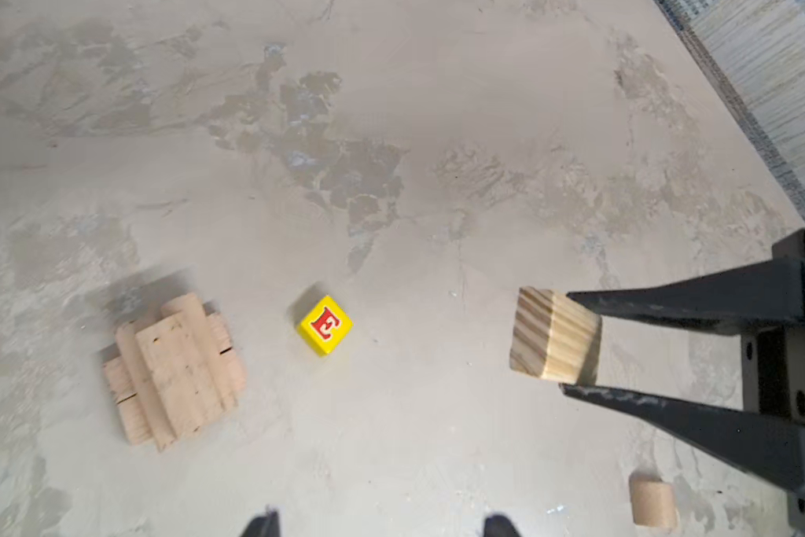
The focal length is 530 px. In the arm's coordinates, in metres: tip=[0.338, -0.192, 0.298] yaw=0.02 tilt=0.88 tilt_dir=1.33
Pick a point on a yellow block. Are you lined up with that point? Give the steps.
Yellow block: at (325, 326)
Where the gripper would land if lowered vertically: (244, 434)
Offset right in the image ≈ 0.049 m
Offset up in the image ≈ 0.066 m
Image right, in the arm's axes = (cos(yaw), sin(yaw)) = (cos(0.02), sin(0.02)) = (1.000, 0.020)
Image up, in the arm's axes = (-sin(yaw), cos(yaw)) = (-0.020, 1.000)
Move = offset right × image right + offset up × image up = 0.049 × (1.000, 0.020) + 0.066 × (-0.020, 1.000) = (0.048, 0.067) m
Target = tip + move = (0.338, -0.192) + (0.048, 0.067) = (0.386, -0.125) m
Length of the move = √(0.048² + 0.067²) = 0.082 m
Lined up (within 0.02 m)? 0.082 ≥ 0.02, so no
